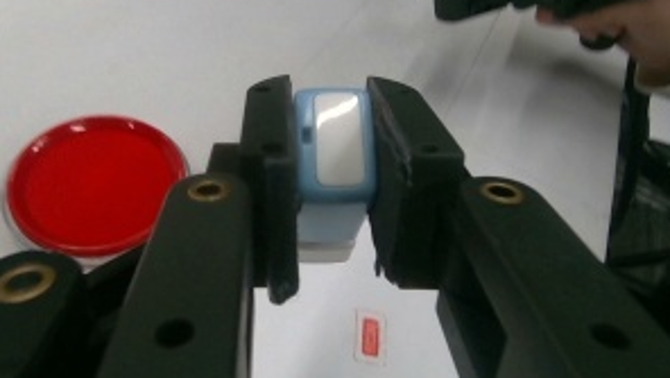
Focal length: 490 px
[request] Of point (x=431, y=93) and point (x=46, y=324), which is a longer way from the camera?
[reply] point (x=431, y=93)
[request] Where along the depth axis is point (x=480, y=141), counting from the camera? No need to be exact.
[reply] about 309 mm
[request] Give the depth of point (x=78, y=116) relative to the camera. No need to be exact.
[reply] about 243 mm
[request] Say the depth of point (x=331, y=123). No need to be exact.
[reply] about 104 mm
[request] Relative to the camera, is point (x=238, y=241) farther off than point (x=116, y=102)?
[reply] no
